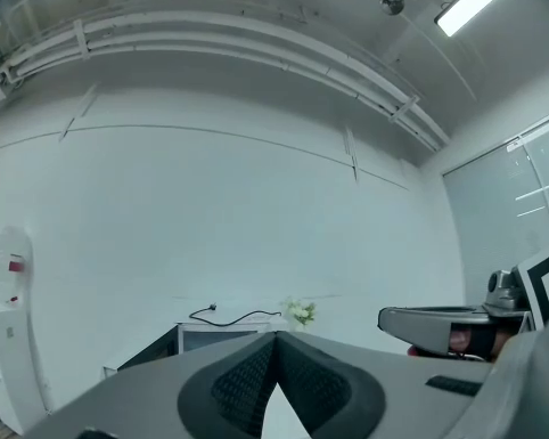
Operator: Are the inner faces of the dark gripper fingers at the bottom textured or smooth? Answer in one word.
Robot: Textured
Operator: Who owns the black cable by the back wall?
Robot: Can't tell from the photo.
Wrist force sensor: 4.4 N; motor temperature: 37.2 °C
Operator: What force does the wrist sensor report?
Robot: The wrist sensor reports a force of 4.4 N.
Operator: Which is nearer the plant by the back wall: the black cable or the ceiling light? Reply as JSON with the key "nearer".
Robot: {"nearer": "black cable"}
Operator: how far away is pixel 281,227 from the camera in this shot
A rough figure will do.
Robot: 1165 mm
